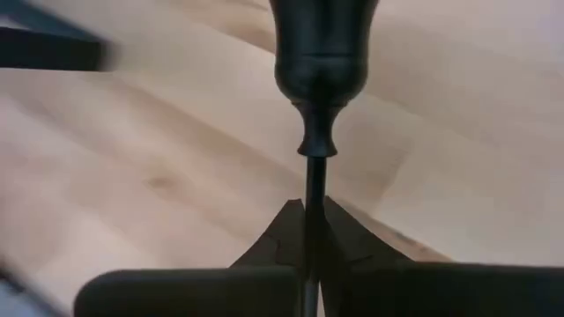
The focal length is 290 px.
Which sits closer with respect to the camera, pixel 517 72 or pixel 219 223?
pixel 517 72

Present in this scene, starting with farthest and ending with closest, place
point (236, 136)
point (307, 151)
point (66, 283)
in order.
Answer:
1. point (66, 283)
2. point (236, 136)
3. point (307, 151)

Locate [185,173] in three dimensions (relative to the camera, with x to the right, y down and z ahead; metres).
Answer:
(-0.051, 0.007, 0.155)

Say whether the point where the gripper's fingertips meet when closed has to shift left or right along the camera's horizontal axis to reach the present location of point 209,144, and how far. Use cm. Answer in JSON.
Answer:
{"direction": "left", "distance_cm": 4.6}

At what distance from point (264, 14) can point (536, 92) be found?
104 millimetres

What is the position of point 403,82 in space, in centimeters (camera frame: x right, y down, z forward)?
(4.7, -3.0, 10.9)

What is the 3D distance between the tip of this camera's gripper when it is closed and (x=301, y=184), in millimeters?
24

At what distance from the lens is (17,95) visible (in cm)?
19.1

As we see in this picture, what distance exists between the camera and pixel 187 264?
0.17 m

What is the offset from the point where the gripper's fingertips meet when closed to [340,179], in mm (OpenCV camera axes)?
(16, -10, 17)

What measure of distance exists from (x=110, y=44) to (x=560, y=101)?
0.651 ft

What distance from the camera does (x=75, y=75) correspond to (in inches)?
6.59

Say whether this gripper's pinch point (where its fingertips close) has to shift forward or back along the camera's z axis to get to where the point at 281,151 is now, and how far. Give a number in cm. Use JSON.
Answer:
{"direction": "forward", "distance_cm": 2.3}

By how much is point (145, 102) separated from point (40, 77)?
0.09 m

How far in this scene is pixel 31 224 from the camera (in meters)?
0.22

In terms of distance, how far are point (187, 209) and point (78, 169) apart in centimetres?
8.5

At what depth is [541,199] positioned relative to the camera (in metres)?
0.10

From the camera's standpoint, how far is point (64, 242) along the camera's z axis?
0.21 m

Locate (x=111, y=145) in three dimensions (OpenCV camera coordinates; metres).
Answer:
(-0.100, -0.009, 0.169)

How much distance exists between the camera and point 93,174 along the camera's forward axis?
7.11 inches

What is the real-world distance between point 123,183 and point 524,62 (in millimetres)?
199

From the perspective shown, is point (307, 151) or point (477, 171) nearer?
point (307, 151)

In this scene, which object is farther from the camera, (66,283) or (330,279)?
(66,283)

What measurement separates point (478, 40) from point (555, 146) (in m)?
0.04

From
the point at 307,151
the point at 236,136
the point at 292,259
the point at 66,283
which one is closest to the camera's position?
the point at 292,259

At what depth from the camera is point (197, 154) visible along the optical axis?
149 millimetres

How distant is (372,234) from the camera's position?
7.4 cm
